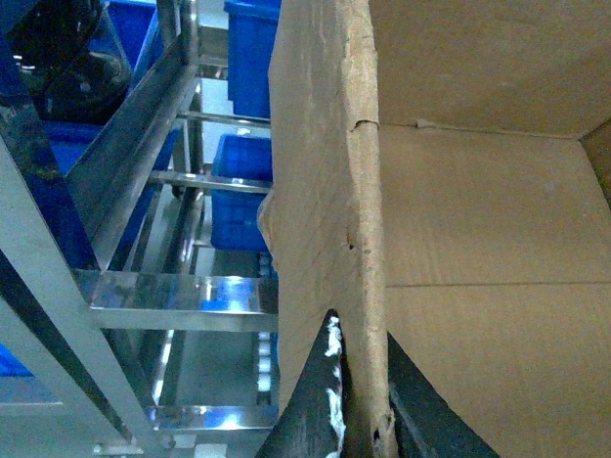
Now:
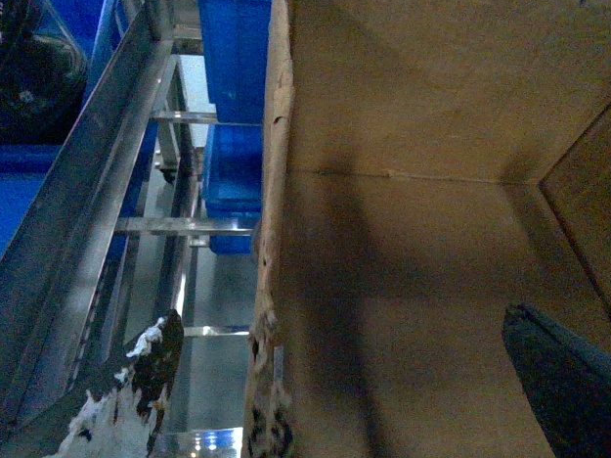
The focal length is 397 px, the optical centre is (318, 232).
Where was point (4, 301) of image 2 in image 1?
[82, 181]
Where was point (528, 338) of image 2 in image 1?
on the gripper
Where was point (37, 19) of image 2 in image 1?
[99, 38]
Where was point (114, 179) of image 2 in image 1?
[151, 142]
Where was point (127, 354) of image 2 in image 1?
on the gripper
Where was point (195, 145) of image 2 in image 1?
[204, 160]
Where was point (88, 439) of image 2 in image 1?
on the gripper
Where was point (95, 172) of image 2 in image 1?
[137, 135]
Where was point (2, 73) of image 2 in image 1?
[69, 69]
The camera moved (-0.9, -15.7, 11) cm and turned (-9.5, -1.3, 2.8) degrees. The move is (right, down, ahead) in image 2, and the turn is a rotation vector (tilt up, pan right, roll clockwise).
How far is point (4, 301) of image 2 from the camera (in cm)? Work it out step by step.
Same point in image 1: (82, 181)
Lens distortion: small
With the camera's turn undone = (82, 181) rotated by (9.5, 1.3, -2.8) degrees = (83, 125)
Disparity in y = 125 − 301 = -176 px
Pixels from centre = 125 − 232 = -107 px
Depth = (focal length × move down − pixels from centre × move ahead) / disparity = (397 × (-15.7) − (-107) × 11) / (-176) = (-6232.9 − (-1177)) / (-176) = -5055.9 / (-176) = 28.7 cm
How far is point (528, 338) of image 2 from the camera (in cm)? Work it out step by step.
Same point in image 1: it moves with the camera, so can't triangulate
Depth ≈ 9.4 cm
